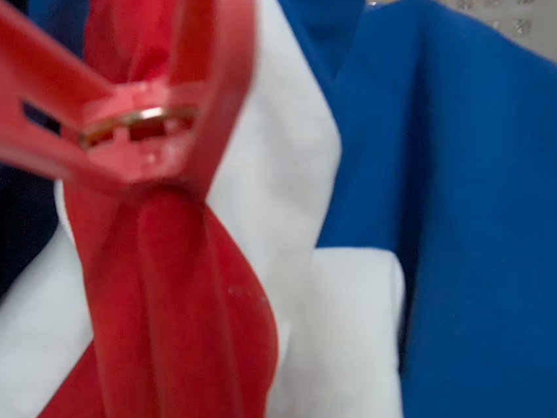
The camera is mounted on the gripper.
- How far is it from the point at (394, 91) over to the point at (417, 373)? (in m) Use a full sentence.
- The vector from the point at (394, 91) to the point at (417, 373) has a length of 0.074 m.
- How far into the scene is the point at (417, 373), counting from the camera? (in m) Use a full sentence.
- The range from the camera to the point at (417, 373) is 0.098 m.
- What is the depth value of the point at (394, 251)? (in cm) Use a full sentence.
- The camera is separated from the point at (394, 251) by 11.6 cm.
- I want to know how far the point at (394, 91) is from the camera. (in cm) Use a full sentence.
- The camera sees the point at (394, 91) at a depth of 13.6 cm.
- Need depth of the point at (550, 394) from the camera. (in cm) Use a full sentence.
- From where the picture was taken, the point at (550, 394) is about 9.3 cm away.
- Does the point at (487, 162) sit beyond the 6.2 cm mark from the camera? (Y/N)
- Y.
